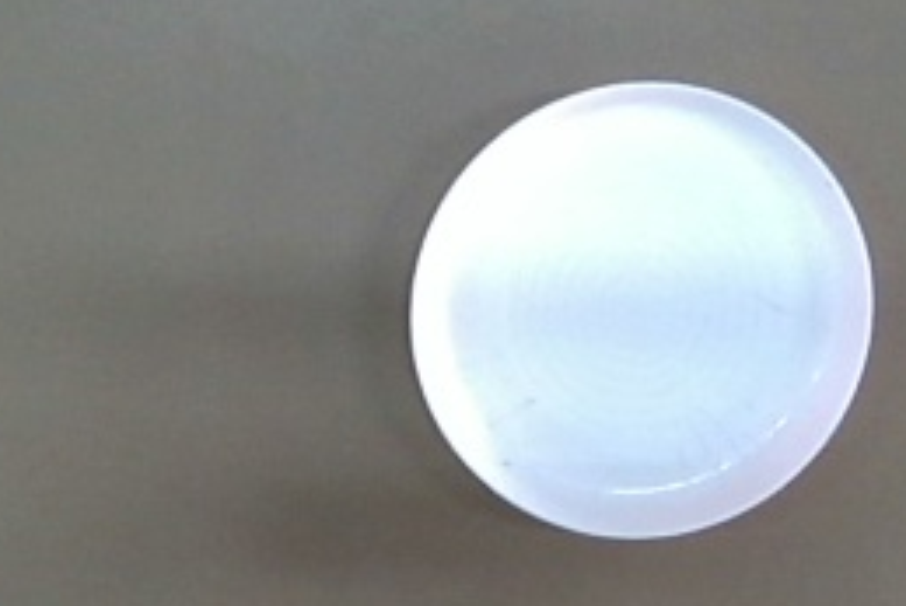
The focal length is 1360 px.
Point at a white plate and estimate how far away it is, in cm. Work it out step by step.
Position in the image: (641, 281)
Opposite edges: (411, 311), (869, 311)
Apparent span = 869 - 411 = 458 px
Physical span ~ 18.4 cm
Distance = focal length * physical span / apparent span = 1360 * 18.4 / 458 = 54.6 cm
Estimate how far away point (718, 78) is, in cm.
53.9
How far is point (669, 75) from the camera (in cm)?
53.8
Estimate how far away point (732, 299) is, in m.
0.557
